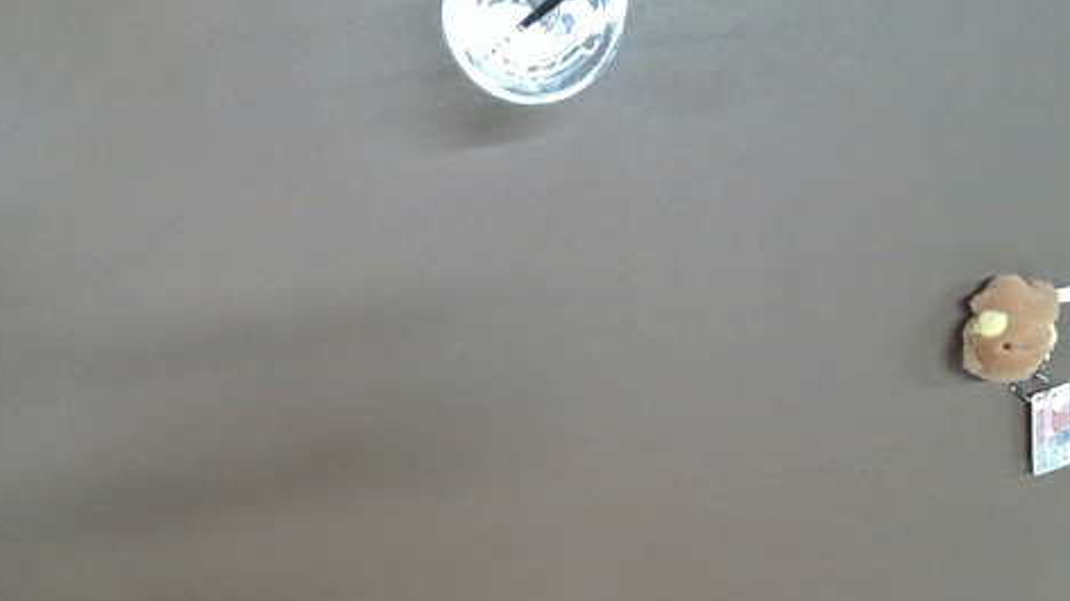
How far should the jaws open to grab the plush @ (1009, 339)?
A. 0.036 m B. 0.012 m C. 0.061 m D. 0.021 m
C.
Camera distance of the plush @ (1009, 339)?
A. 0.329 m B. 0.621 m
B.
